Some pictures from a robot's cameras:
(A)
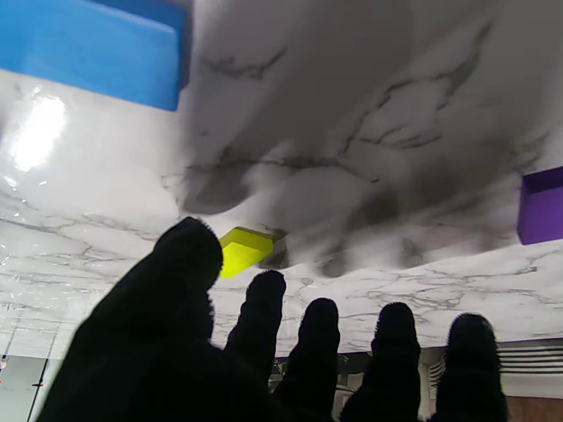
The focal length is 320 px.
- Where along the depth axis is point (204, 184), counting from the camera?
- 4.2 inches
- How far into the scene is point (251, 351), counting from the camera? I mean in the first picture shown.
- 4.7 inches
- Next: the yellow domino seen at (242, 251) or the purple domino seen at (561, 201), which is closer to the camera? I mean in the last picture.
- the purple domino
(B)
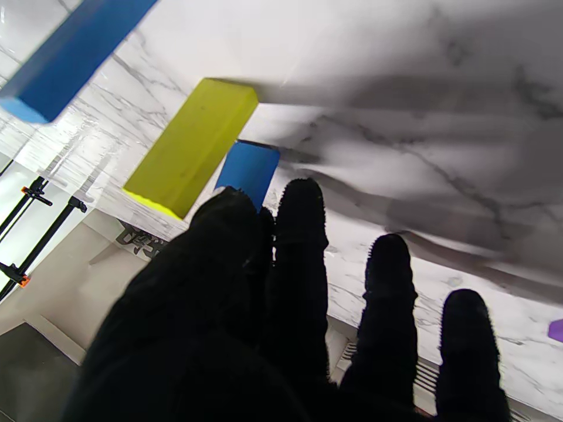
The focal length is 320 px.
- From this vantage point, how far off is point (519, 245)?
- 3.9 inches
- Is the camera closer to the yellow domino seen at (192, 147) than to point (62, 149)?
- yes
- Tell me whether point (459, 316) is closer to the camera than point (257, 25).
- no
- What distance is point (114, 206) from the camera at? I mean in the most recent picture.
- 23.9 inches
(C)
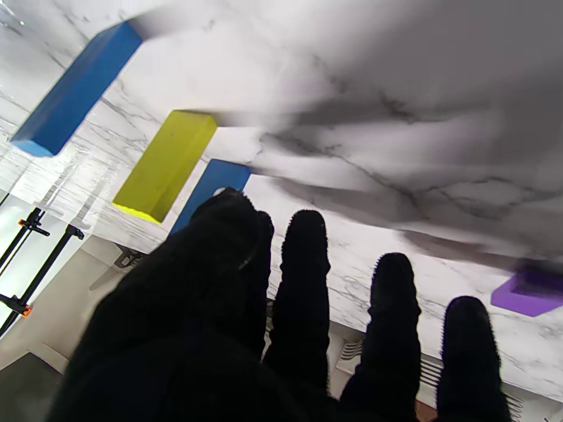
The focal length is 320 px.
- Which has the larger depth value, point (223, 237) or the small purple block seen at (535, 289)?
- the small purple block seen at (535, 289)
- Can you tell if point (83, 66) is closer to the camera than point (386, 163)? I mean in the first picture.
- yes
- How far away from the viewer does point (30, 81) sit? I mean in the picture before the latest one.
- 2.5 inches
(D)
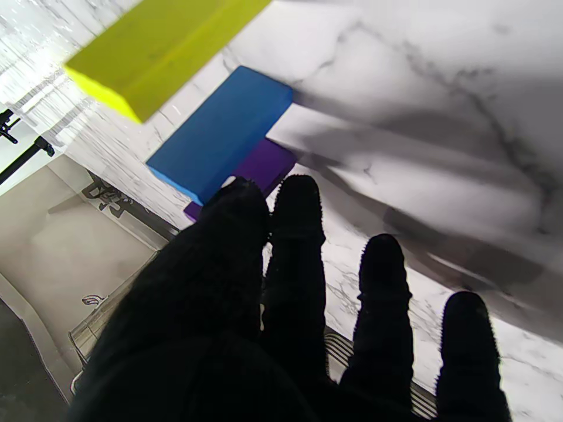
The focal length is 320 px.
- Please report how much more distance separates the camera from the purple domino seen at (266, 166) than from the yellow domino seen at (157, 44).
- 2.5 inches
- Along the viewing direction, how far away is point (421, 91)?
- 2.8 inches
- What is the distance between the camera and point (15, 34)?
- 9.1 inches
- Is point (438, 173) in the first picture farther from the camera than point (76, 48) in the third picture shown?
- no
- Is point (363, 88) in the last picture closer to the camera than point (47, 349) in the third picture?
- yes
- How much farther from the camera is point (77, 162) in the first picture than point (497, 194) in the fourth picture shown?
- 0.8 inches
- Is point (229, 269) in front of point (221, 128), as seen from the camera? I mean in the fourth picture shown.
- yes
